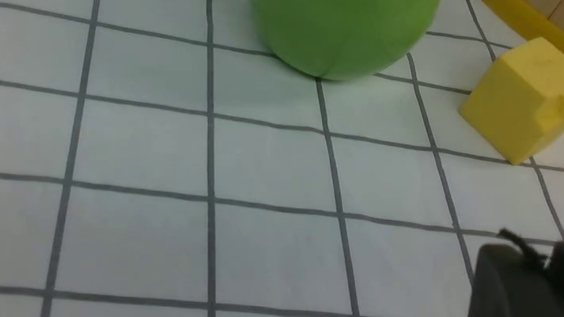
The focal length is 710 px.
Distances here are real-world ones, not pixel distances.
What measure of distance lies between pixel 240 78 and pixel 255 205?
6.3 cm

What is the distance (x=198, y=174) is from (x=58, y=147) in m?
0.049

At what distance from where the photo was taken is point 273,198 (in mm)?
255

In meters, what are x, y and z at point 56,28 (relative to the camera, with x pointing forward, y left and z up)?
(0.274, 0.088, 0.051)

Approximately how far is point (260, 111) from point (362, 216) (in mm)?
58

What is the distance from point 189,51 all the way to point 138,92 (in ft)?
0.111

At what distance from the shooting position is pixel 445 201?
28.1 centimetres

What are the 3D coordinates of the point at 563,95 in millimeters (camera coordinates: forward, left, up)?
(290, -112, 26)

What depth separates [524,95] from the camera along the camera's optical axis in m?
0.292

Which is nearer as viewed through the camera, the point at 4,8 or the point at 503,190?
the point at 4,8

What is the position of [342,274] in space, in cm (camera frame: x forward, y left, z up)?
(24.3, -2.0, -3.9)

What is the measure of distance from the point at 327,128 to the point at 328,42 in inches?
1.36

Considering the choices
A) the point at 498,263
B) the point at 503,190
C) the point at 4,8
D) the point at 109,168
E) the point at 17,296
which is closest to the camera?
the point at 498,263

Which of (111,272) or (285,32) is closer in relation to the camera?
(111,272)

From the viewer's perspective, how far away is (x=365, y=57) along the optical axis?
0.285m

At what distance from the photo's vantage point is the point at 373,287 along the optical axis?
24.4 centimetres

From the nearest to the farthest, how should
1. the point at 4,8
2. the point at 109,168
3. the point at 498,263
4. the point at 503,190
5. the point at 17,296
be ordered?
the point at 498,263, the point at 17,296, the point at 109,168, the point at 4,8, the point at 503,190

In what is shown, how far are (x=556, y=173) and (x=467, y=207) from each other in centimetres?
5.7

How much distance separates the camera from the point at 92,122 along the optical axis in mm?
251

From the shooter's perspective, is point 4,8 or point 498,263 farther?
point 4,8

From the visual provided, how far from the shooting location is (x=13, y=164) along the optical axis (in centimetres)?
23.0

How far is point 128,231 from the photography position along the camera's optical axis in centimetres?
22.8

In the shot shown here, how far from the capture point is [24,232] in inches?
8.50
